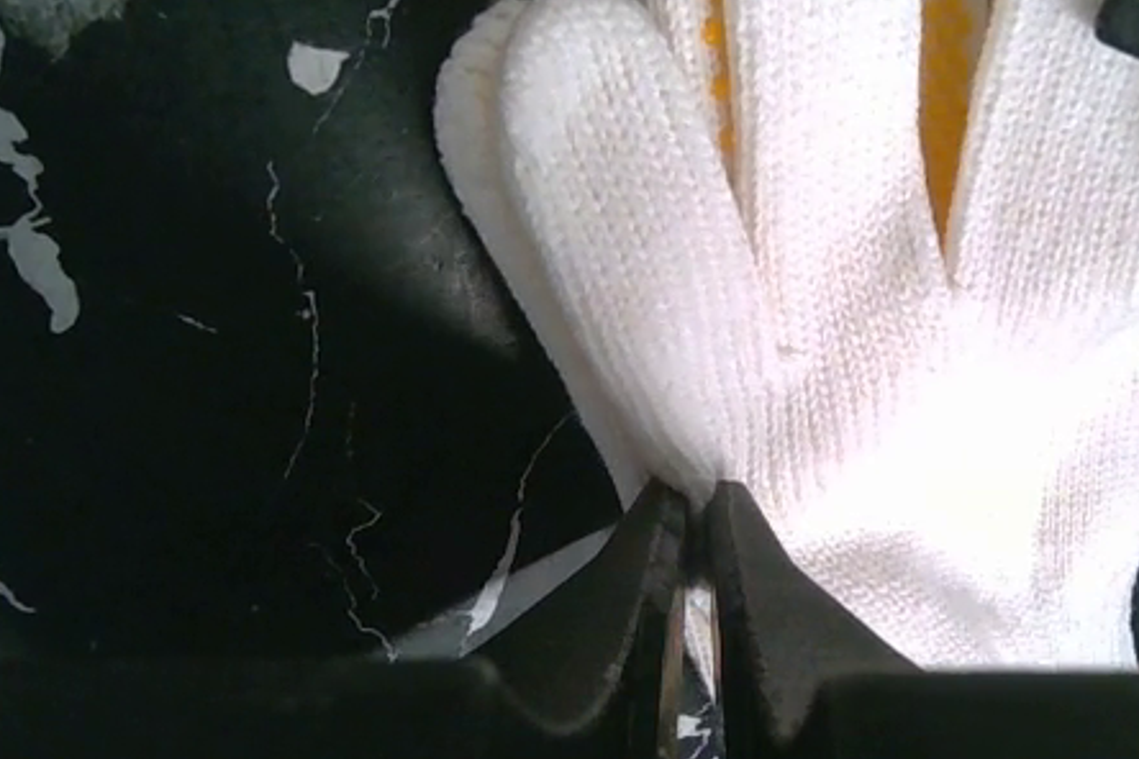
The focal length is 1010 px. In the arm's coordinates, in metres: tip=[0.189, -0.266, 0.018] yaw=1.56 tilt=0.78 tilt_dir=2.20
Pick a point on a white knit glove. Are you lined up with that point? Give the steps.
White knit glove: pixel (963, 419)
Spot straight below the gripper: (665, 480)
Gap right in the image ≈ 0.045 m
Gap up in the image ≈ 0.004 m
Image right, in the arm's axes = (cos(yaw), sin(yaw)) = (cos(1.56), sin(1.56)) = (0.011, 1.000)
Image up, in the arm's axes = (-sin(yaw), cos(yaw)) = (-1.000, 0.011)
Move = gap right · image right + gap up · image up = 0.045 · (0.011, 1.000) + 0.004 · (-1.000, 0.011) = (-0.004, 0.045) m
Goal = tip + move = (0.189, -0.266) + (-0.004, 0.045) = (0.185, -0.221) m
Length of the move = √((-0.004)² + 0.045²) = 0.045 m
Lined up (within 0.02 m)? 0.045 ≥ 0.02, so no
